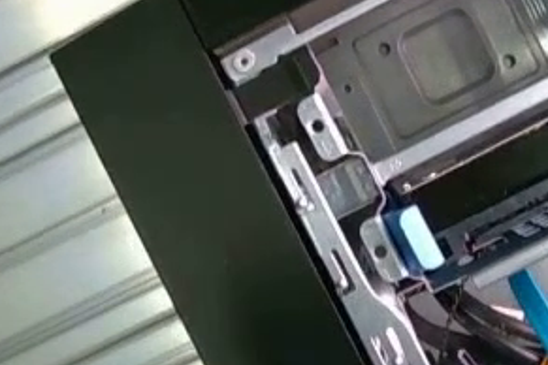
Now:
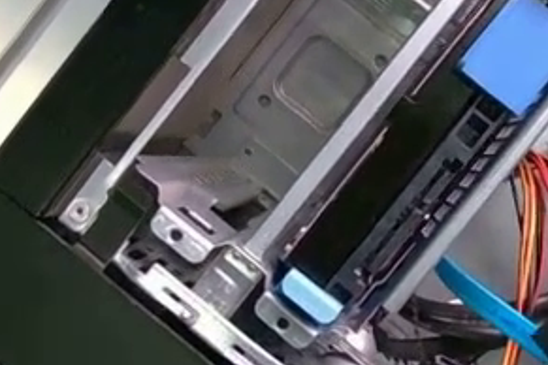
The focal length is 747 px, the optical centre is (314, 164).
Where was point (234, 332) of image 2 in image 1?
[339, 238]
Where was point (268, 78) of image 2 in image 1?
[397, 29]
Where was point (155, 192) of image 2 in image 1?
[317, 78]
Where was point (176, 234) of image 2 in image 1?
[317, 125]
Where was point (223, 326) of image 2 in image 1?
[330, 228]
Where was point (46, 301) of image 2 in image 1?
[178, 131]
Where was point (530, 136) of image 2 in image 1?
out of view
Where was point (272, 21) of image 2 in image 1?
out of view
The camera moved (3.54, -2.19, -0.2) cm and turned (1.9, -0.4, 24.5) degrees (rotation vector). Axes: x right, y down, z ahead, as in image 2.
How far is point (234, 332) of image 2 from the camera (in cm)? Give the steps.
Same point in image 1: (339, 238)
Lens distortion: small
Corrected for the turn = (339, 238) rotated by (-1.9, 0.4, -24.5) degrees = (378, 244)
Disparity in x = 378 − 234 = 144 px
Pixels from centre = 378 − 314 = 64 px
Depth = (focal length × move right − pixels from centre × move ahead) ÷ disparity = (747 × 3.54 − 64 × (-0.2)) ÷ 144 = (2644.38 − (-12.8)) ÷ 144 = 2657.18 ÷ 144 = 18.5 cm
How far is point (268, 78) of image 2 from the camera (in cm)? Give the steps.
Same point in image 1: (397, 29)
Lens distortion: small
Corrected for the turn = (397, 29) rotated by (-1.9, 0.4, -24.5) degrees = (344, 30)
Disparity in x = 344 − 268 = 76 px
Pixels from centre = 344 − 314 = 30 px
Depth = (focal length × move right − pixels from centre × move ahead) ÷ disparity = (747 × 3.54 − 30 × (-0.2)) ÷ 76 = (2644.38 − (-6)) ÷ 76 = 2650.38 ÷ 76 = 34.9 cm
